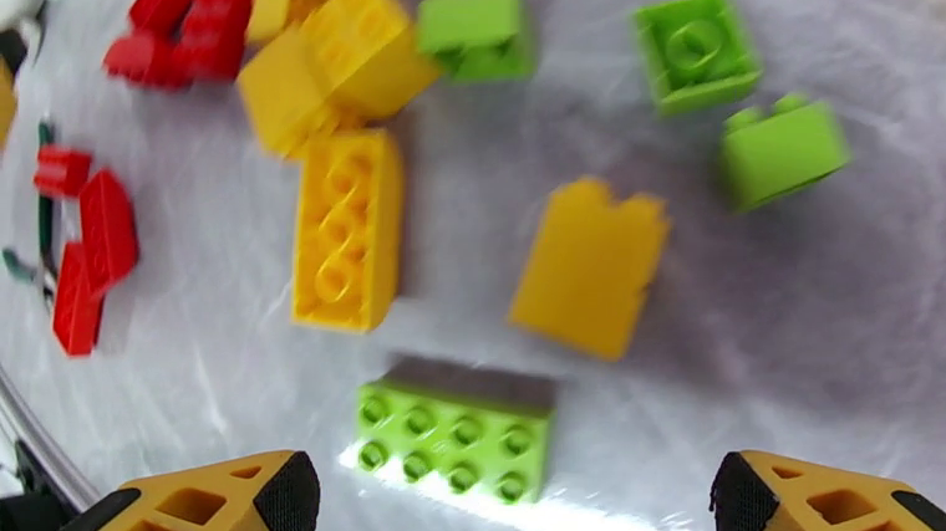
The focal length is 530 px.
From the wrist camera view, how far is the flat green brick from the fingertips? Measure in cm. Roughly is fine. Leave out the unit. 7
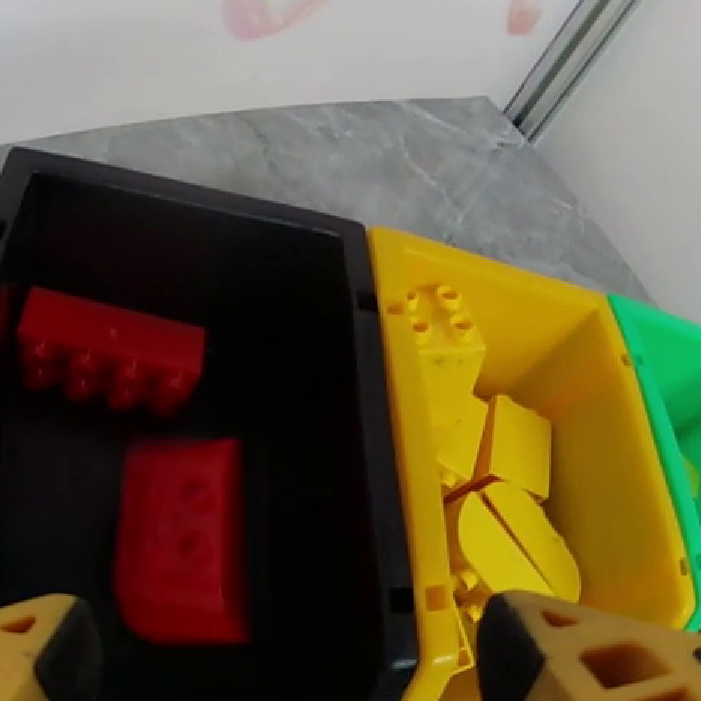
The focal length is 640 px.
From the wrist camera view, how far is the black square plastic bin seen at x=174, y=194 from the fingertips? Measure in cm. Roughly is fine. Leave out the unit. 14
